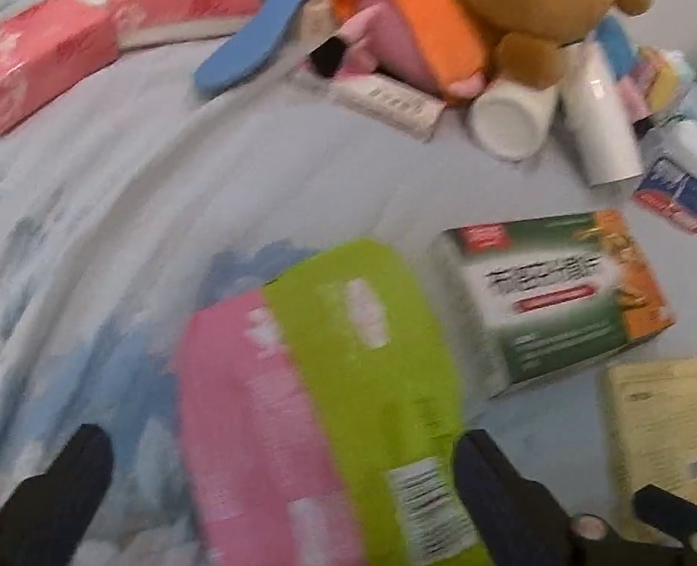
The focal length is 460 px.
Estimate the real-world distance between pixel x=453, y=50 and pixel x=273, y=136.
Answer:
133 millimeters
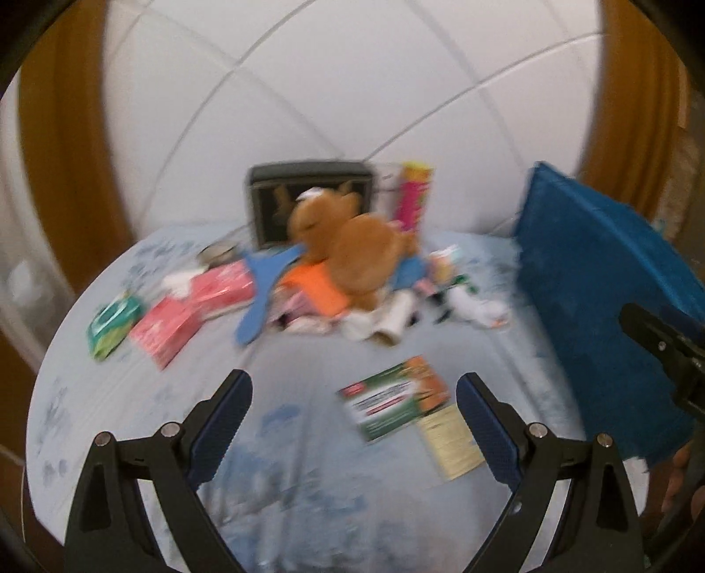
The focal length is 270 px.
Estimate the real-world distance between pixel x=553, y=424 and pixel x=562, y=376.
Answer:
114 millimeters
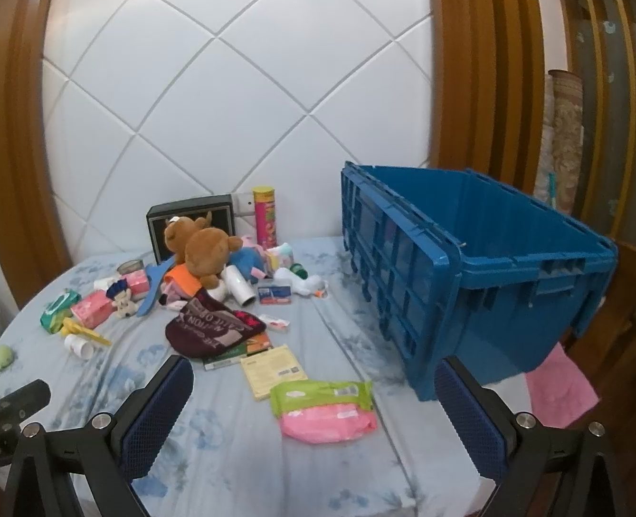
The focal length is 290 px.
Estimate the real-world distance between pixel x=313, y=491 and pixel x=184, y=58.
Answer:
1151 millimeters
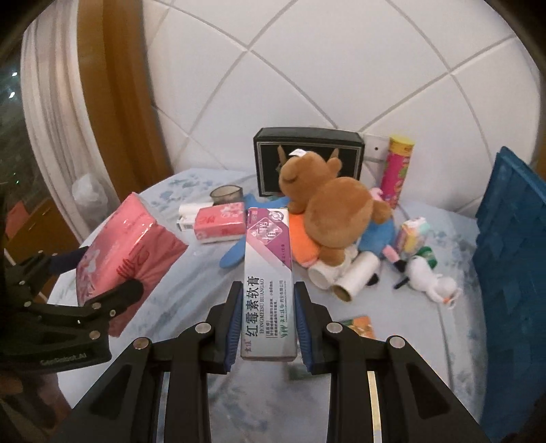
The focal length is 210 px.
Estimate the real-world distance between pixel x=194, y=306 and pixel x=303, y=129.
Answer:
508 millimeters
